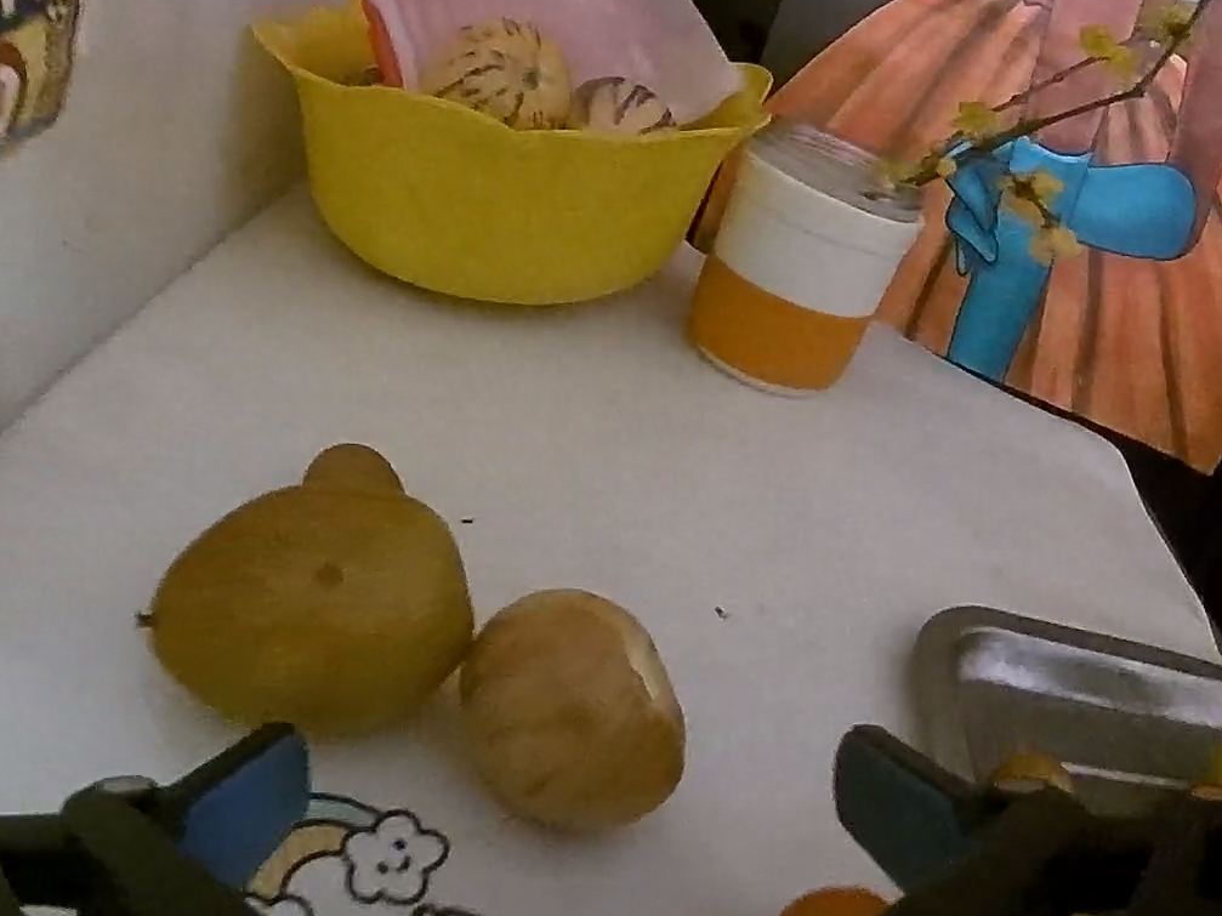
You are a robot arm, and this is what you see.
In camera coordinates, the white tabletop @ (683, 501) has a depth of 304 millimetres.
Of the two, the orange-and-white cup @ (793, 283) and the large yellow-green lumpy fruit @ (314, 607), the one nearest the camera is the large yellow-green lumpy fruit.
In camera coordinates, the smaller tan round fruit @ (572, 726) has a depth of 169 millimetres.
